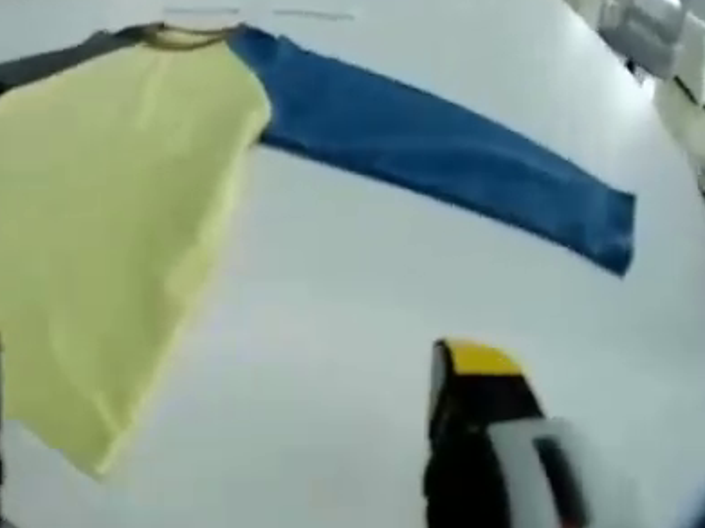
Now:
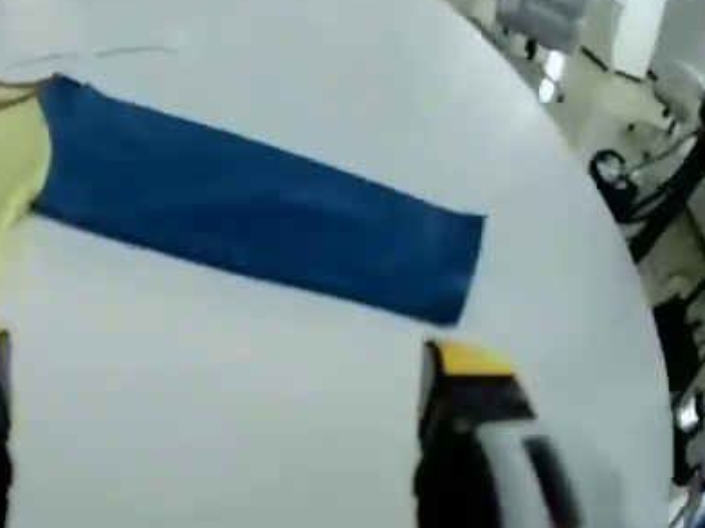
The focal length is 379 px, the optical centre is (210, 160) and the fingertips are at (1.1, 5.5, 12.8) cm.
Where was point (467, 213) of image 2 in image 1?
[621, 190]
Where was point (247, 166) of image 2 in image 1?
[456, 123]
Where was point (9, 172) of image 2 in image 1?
[215, 106]
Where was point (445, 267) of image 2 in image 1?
[613, 229]
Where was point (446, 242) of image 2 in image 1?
[611, 209]
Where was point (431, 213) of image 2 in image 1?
[598, 184]
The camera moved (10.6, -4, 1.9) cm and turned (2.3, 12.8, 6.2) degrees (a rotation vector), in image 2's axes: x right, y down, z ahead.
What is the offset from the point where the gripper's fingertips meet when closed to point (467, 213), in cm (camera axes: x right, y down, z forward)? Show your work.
Match in image 1: (621, 190)
Lens distortion: too large to triangulate
Depth ≈ 20.8 cm
Right of the camera ≈ 17.1 cm
Down from the camera ≈ 3.5 cm
From the fingertips = (right, down, depth) − fingertips = (17.1, 3.5, 20.8) − (1.1, 5.5, 12.8) = (16.0, -2.0, 8.0) cm
Would the fingertips close on that exact spot? no
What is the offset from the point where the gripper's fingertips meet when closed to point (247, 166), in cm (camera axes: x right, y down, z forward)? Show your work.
Match in image 1: (456, 123)
Lens distortion: too large to triangulate
Depth ≈ 27.7 cm
Right of the camera = (x − centre x) × depth ÷ focal length = (247 − 210) × 27.7 ÷ 379 = 2.7 cm
Down from the camera = (y − centre y) × depth ÷ focal length = (166 − 160) × 27.7 ÷ 379 = 0.4 cm
From the fingertips = (right, down, depth) − fingertips = (2.7, 0.4, 27.7) − (1.1, 5.5, 12.8) = (1.6, -5.1, 14.9) cm
Would the fingertips close on that exact spot? no
